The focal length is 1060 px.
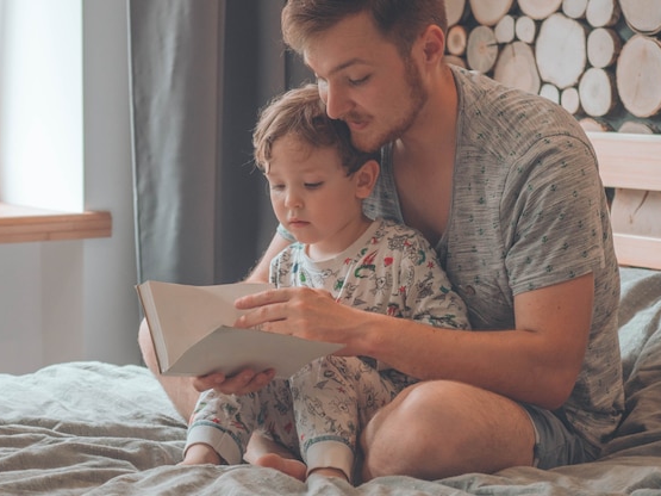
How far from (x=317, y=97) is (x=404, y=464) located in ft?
2.23

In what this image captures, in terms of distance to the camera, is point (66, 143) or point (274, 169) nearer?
point (274, 169)

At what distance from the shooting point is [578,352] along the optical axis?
1.64 metres

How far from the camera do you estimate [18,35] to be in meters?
2.98

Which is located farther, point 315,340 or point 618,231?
point 618,231

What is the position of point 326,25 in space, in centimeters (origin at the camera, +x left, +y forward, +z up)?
(1, 171, 36)

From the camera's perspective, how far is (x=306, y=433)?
1611 millimetres

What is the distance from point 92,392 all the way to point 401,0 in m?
0.93

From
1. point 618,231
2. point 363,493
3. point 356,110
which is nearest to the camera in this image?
point 363,493

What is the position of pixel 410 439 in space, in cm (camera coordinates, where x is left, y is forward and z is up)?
(-11, 151, -27)

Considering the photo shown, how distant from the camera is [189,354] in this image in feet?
4.82

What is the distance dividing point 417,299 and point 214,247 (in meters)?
1.16

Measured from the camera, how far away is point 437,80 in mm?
1810

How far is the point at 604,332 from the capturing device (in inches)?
69.9

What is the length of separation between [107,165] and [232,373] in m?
1.40

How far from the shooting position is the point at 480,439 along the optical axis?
152 centimetres

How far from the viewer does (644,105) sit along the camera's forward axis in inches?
101

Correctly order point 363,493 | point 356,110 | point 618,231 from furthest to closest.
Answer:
point 618,231 > point 356,110 > point 363,493

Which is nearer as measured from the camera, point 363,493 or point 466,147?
point 363,493

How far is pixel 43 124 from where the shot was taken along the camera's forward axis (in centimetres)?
292

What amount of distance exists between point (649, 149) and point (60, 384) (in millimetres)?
1444

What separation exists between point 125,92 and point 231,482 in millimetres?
1678

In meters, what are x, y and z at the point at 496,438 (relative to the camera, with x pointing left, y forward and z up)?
(-0.24, 1.54, -0.28)
